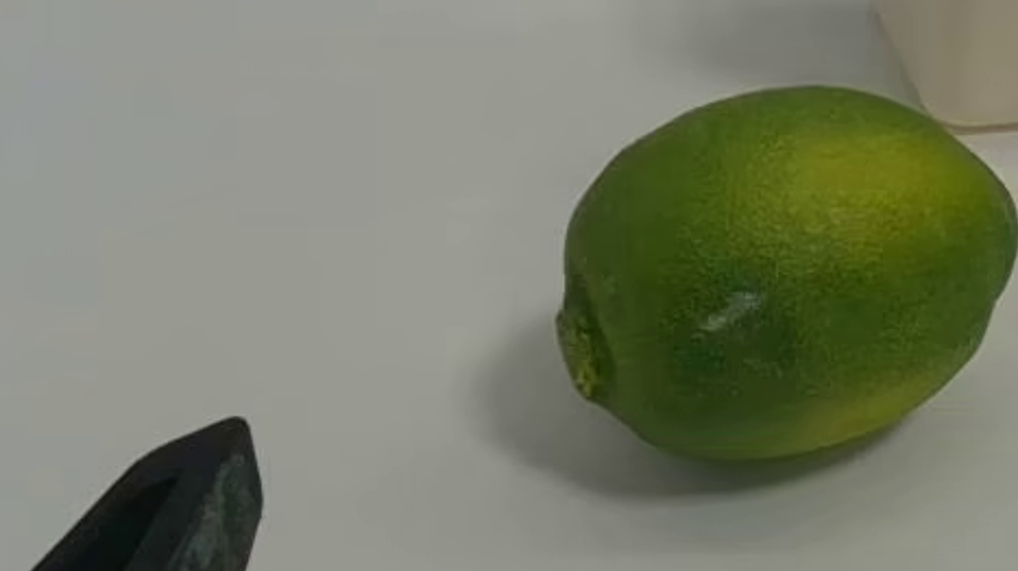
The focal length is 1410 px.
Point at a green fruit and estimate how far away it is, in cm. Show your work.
Location: (790, 273)
Edges: (563, 274), (1010, 274)
Size in the image = 1010 − 563 = 447 px
Real size ≈ 8.4 cm
Distance from the camera = focal length × real size / size in the image = 1410 × 8.4 / 447 = 26.5 cm
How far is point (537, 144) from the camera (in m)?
0.381
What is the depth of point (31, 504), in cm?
28.8
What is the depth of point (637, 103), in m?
0.393
